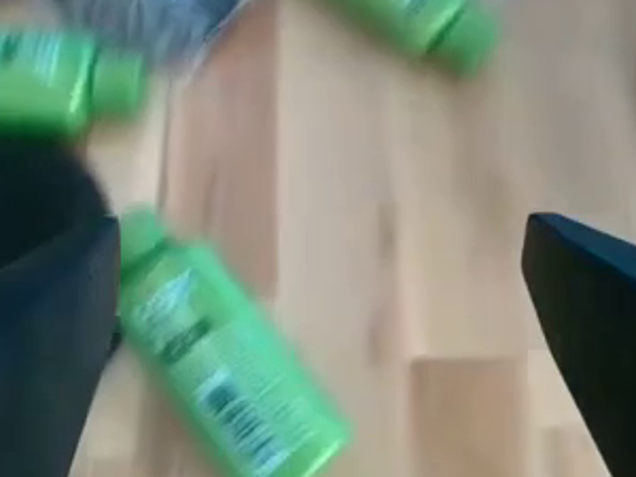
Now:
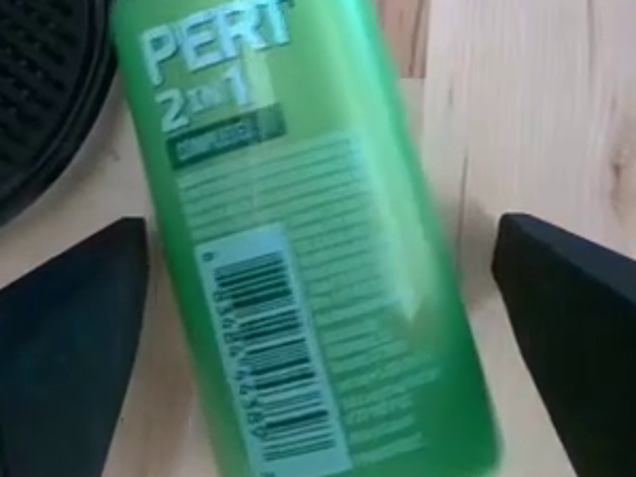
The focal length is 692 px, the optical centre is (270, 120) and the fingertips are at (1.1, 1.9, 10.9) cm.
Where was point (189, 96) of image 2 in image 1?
[160, 325]
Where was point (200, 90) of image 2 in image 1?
[164, 322]
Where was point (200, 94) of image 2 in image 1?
[165, 323]
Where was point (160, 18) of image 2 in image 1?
[140, 294]
